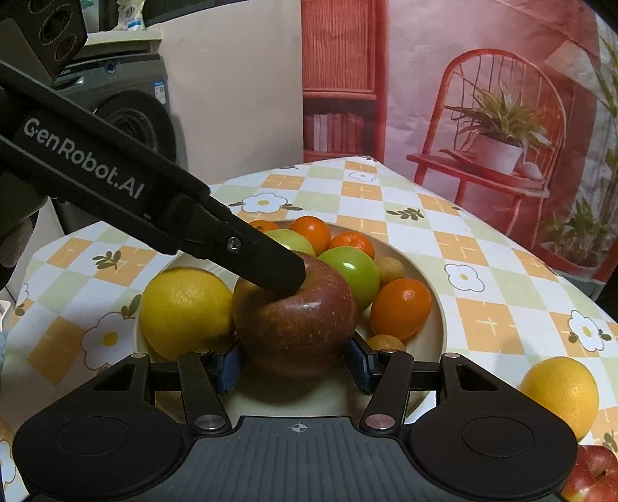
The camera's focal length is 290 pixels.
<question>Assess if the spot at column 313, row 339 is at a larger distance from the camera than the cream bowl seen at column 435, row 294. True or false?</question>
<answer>False</answer>
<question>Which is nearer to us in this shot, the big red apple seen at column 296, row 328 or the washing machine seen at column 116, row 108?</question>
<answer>The big red apple</answer>
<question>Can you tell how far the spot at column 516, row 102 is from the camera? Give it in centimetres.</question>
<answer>About 46.5 centimetres</answer>
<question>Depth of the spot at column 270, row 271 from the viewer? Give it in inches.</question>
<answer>About 4.0 inches</answer>
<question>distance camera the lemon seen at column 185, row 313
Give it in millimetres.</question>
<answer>About 133 millimetres</answer>
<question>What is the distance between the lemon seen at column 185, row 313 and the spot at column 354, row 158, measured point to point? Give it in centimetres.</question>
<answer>About 46.6 centimetres</answer>
